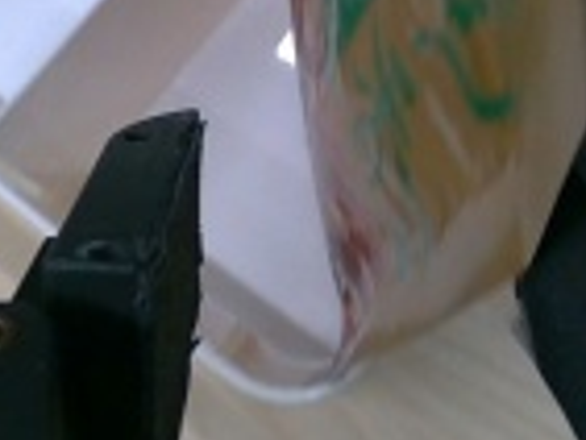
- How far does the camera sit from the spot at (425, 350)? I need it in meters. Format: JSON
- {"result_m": 0.277}
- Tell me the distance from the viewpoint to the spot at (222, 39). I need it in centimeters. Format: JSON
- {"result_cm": 30.8}
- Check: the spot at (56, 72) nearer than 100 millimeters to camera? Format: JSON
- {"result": false}
